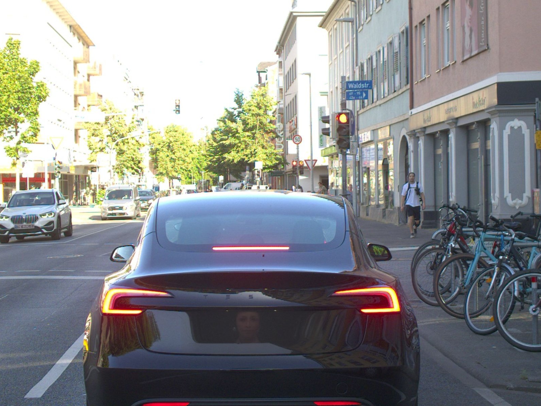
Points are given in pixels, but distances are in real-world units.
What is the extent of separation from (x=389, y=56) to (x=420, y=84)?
8.33 metres

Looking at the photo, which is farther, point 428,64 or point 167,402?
point 428,64

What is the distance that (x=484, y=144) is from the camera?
103 feet

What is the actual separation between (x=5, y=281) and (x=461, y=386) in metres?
11.4

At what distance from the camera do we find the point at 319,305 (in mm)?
5683

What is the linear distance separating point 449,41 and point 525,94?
836 centimetres

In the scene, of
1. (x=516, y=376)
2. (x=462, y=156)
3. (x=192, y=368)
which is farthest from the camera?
(x=462, y=156)

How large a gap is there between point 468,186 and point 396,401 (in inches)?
1069

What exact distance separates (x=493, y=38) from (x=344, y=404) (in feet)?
79.9

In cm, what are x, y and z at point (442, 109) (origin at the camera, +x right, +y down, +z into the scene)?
(529, -286, 3571)

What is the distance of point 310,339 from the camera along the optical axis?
5.75 metres

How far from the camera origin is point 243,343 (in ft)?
18.7

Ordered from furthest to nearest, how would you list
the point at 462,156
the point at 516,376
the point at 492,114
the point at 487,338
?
the point at 462,156
the point at 492,114
the point at 487,338
the point at 516,376

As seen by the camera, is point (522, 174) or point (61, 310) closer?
point (61, 310)

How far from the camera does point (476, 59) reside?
30.9 m

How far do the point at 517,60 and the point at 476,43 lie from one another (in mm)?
3677

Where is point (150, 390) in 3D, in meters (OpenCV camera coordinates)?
(-0.60, 0.93, 5.78)

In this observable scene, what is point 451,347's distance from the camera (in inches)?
422

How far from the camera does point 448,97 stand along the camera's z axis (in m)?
35.0

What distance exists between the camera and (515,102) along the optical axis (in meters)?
27.3

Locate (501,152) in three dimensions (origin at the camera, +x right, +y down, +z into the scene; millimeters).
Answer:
(5511, -1206, 27769)

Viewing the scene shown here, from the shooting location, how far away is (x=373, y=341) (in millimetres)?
5844

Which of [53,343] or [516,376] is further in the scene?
[53,343]
